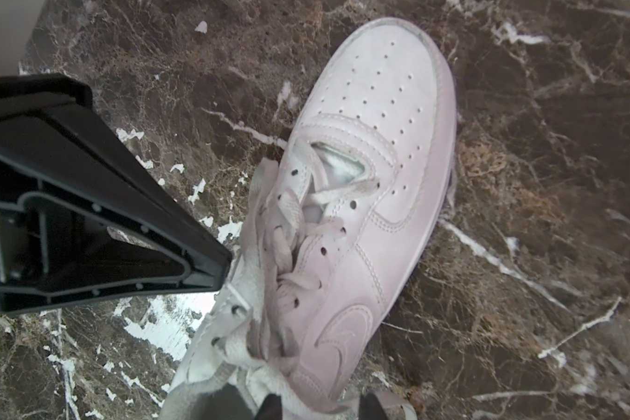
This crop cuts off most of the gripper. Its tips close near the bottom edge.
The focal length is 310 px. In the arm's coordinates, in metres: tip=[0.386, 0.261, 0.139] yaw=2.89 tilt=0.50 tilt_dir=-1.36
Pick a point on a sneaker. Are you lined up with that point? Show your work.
Sneaker: at (347, 204)
Going straight down, the gripper lands at: (345, 341)
Error right in the picture ≈ 0.001 m
Error up in the picture ≈ 0.062 m
Picture right, in the arm's axes = (cos(yaw), sin(yaw)) = (cos(2.89), sin(2.89)) = (-0.969, 0.249)
Picture up, in the arm's axes = (-sin(yaw), cos(yaw)) = (-0.249, -0.969)
Move = error right * picture right + error up * picture up = 0.001 * (-0.969, 0.249) + 0.062 * (-0.249, -0.969) = (-0.016, -0.060) m
New position = tip + move = (0.386, 0.261) + (-0.016, -0.060) = (0.370, 0.201) m
Distance to move = sqrt((-0.016)^2 + (-0.060)^2) = 0.062 m
Lined up (within 0.02 m)? 0.062 >= 0.02, so no
